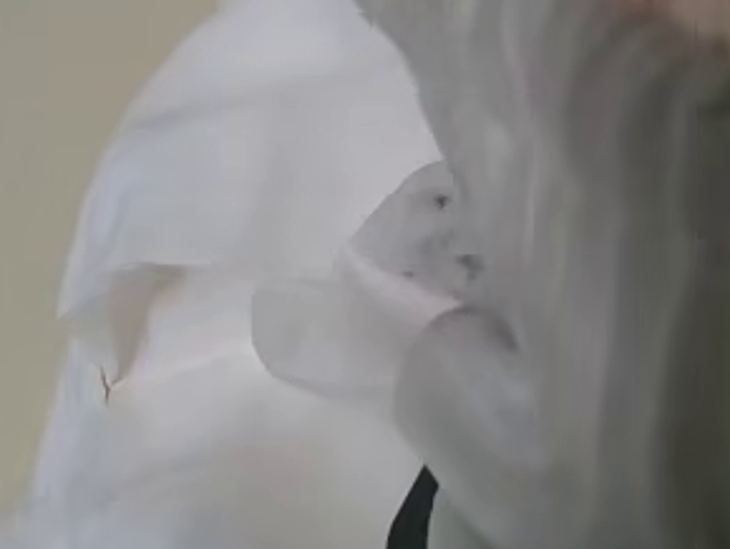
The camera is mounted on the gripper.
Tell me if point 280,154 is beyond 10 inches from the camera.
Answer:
no
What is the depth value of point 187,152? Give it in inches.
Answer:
8.5 inches
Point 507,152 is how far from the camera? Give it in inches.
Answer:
3.1 inches
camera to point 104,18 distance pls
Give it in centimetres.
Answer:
30.3 centimetres
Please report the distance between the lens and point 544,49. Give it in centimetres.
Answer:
7.6 centimetres
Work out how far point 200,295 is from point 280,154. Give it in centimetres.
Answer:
3.4 centimetres
